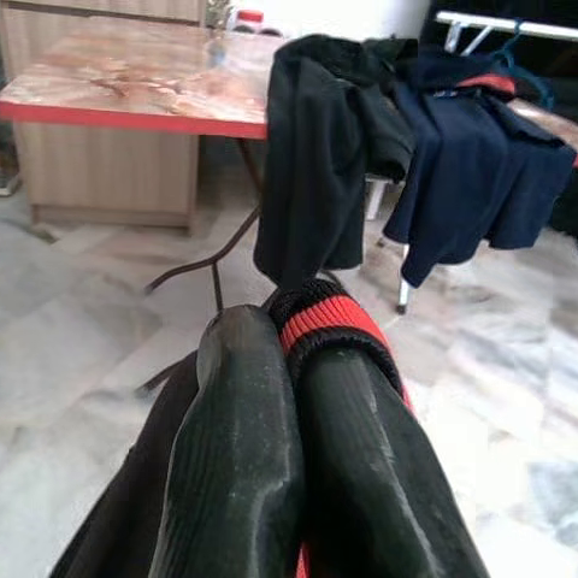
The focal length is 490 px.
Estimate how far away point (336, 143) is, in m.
0.564
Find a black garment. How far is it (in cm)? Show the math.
Pixel: (336, 131)
Endpoints: (268, 157), (406, 168)
Size in pixels = sqrt((406 - 268)**2 + (168 - 157)**2) = 138 px
Physical size ~ 16.2 cm
Depth = focal length * physical size / size in pixels = 490 * 16.2 / 138 = 57.5 cm
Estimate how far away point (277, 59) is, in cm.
69.1
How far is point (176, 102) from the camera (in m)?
0.591
